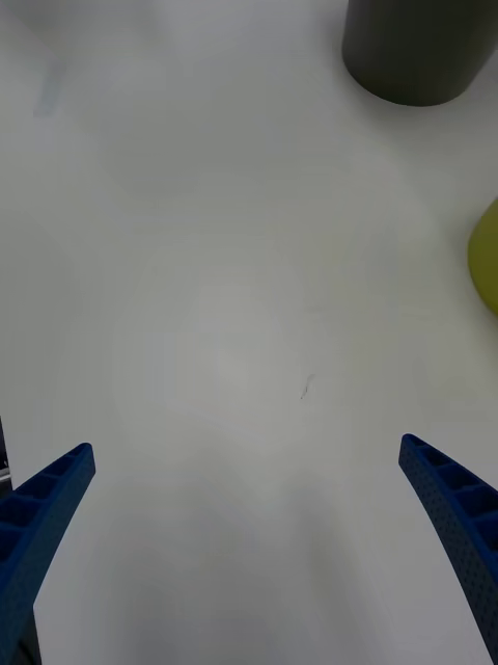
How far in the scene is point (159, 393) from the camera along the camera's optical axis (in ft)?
1.08

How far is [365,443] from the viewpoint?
325 mm

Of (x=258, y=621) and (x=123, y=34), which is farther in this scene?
(x=123, y=34)

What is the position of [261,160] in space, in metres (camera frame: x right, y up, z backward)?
(0.017, 0.176, -0.409)

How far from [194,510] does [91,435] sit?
0.319 ft

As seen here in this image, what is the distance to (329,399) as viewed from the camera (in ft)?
1.10

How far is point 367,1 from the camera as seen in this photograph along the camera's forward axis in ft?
1.24

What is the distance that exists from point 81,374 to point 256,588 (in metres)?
0.21

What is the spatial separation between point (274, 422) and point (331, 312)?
0.11 meters

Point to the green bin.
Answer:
[486,255]

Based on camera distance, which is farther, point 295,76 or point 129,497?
point 295,76

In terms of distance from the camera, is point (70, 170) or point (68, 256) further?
point (70, 170)

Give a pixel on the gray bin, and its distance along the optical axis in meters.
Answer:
(420,48), 0.376 meters

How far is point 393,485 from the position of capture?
0.32m

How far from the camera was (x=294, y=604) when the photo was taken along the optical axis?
287mm

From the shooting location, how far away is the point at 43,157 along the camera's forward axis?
1.301 ft

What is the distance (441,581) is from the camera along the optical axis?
0.968 ft

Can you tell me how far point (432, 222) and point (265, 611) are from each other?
0.36m

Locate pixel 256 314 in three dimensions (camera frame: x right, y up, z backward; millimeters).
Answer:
(10, 18, -357)
